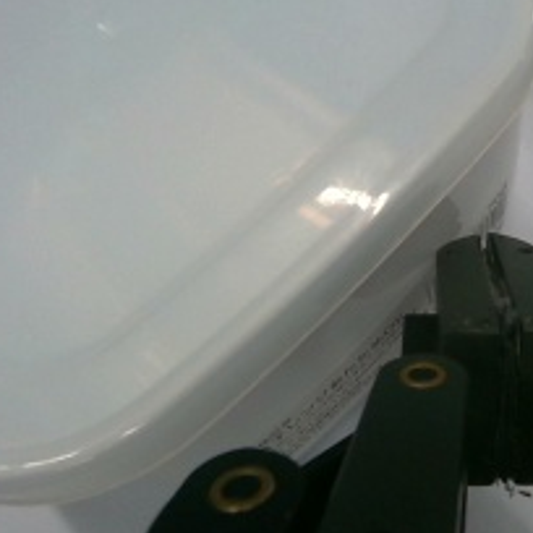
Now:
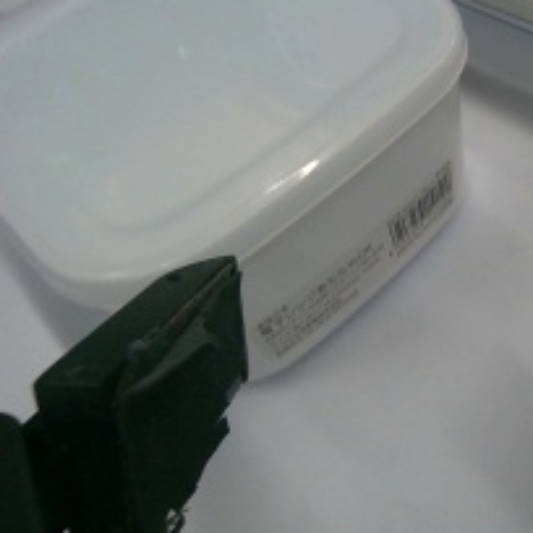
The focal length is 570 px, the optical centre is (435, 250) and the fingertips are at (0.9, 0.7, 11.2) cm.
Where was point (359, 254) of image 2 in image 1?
[386, 330]
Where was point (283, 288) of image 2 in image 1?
[285, 404]
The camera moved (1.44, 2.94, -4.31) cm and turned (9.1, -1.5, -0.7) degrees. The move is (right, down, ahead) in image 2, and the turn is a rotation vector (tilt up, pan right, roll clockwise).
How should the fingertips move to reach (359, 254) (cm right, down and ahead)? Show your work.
In image 1: (386, 330)
Lens distortion: small
With the camera's turn undone = (386, 330) rotated by (-9.1, 1.5, 0.7) degrees = (398, 424)
Shift in y = 424 - 254 = 170 px
Pixels from centre = 424 - 250 = 174 px
Depth = (focal length × move down - pixels from centre × move ahead) / shift = (570 × 2.94 - 174 × (-4.31)) / 170 = (1675.8 - (-749.94)) / 170 = 2425.74 / 170 = 14.3 cm
Right of the camera = (x - centre x) × depth / focal length = (359 - 435) × 14.3 / 570 = -1.9 cm
Down from the camera = (y - centre y) × depth / focal length = (254 - 250) × 14.3 / 570 = 0.1 cm
From the fingertips = (right, down, depth) - fingertips = (-1.9, 0.1, 14.3) - (0.9, 0.7, 11.2) = (-2.8, -0.6, 3.1) cm
Is that point where the fingertips would close? no
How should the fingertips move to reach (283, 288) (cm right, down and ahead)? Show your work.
In image 1: (285, 404)
Lens distortion: small
With the camera's turn undone = (285, 404) rotated by (-9.1, 1.5, 0.7) degrees = (290, 503)
Shift in y = 503 - 288 = 215 px
Pixels from centre = 503 - 250 = 253 px
Depth = (focal length × move down - pixels from centre × move ahead) / shift = (570 × 2.94 - 253 × (-4.31)) / 215 = (1675.8 - (-1090.43)) / 215 = 2766.23 / 215 = 12.9 cm
Right of the camera = (x - centre x) × depth / focal length = (283 - 435) × 12.9 / 570 = -3.4 cm
Down from the camera = (y - centre y) × depth / focal length = (288 - 250) × 12.9 / 570 = 0.9 cm
From the fingertips = (right, down, depth) - fingertips = (-3.4, 0.9, 12.9) - (0.9, 0.7, 11.2) = (-4.3, 0.2, 1.7) cm
Is that point where the fingertips would close? no
